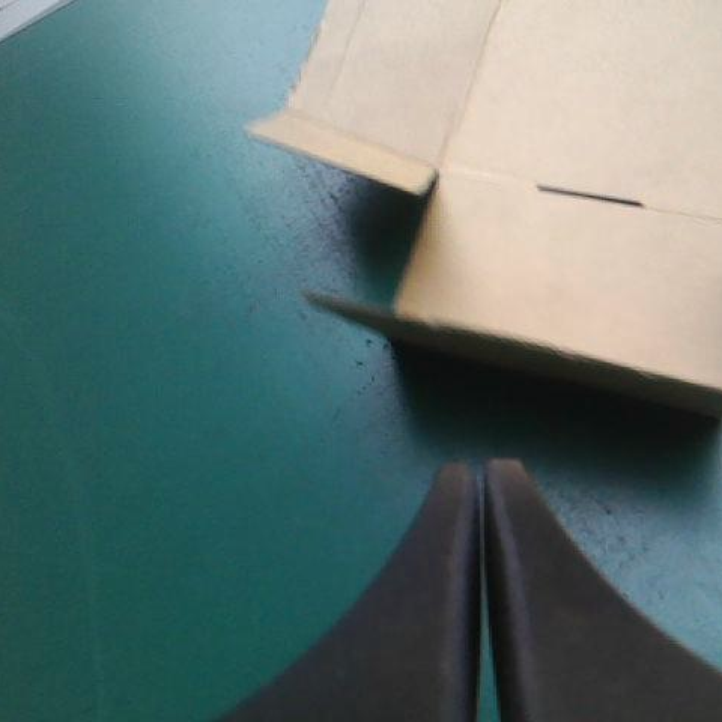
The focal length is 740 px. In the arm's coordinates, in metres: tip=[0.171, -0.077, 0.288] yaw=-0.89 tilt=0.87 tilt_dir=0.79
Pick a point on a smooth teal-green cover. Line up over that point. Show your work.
Smooth teal-green cover: at (217, 452)
Spot straight below the gripper: (548, 649)
Offset right in the picture: about -0.165 m
Offset up in the picture: about 0.101 m
Picture right, in the arm's axes = (cos(yaw), sin(yaw)) = (cos(-0.89), sin(-0.89)) = (0.629, -0.777)
Picture up, in the arm's axes = (-sin(yaw), cos(yaw)) = (0.777, 0.629)
Move = offset right * picture right + offset up * picture up = -0.165 * (0.629, -0.777) + 0.101 * (0.777, 0.629) = (-0.025, 0.192) m
New position = tip + move = (0.171, -0.077) + (-0.025, 0.192) = (0.146, 0.115) m
Length of the move = sqrt((-0.025)^2 + 0.192^2) = 0.194 m
Lined up before the move (within 0.02 m)? 0.194 >= 0.02, so no
